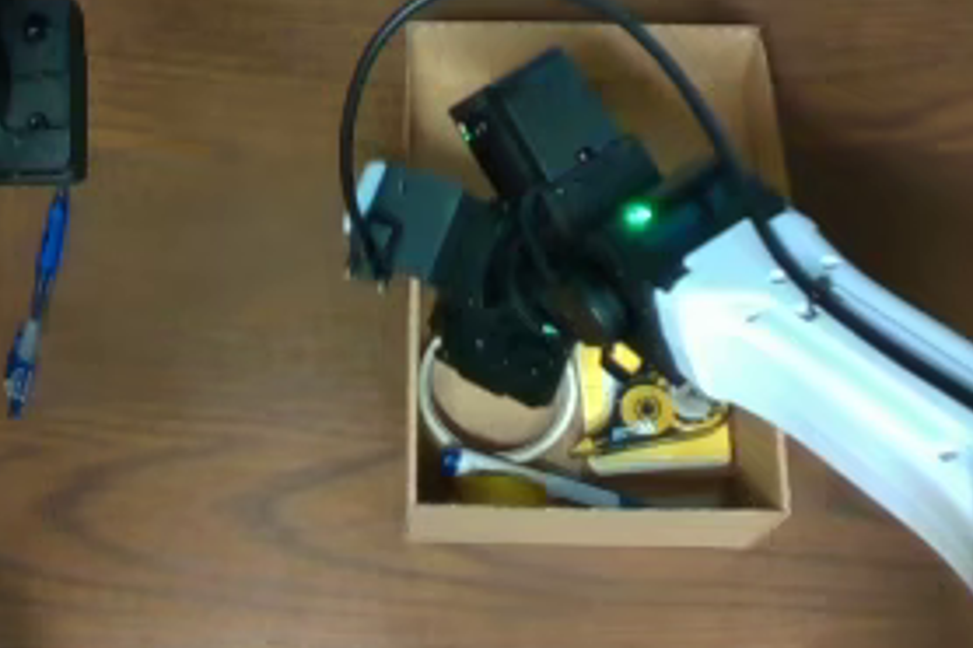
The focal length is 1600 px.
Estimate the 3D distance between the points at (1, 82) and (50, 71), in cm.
1.7
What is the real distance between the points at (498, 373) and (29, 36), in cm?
30.6
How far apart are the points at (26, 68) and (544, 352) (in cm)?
32.1
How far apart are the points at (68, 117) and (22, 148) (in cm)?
2.0
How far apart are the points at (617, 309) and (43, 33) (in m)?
0.24
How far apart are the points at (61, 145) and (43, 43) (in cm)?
3.7
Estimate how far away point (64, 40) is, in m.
0.56
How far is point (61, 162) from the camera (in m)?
0.56
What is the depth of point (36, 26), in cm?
56.3
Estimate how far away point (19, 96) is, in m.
0.56
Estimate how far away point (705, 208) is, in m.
0.61
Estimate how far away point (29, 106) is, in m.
0.56
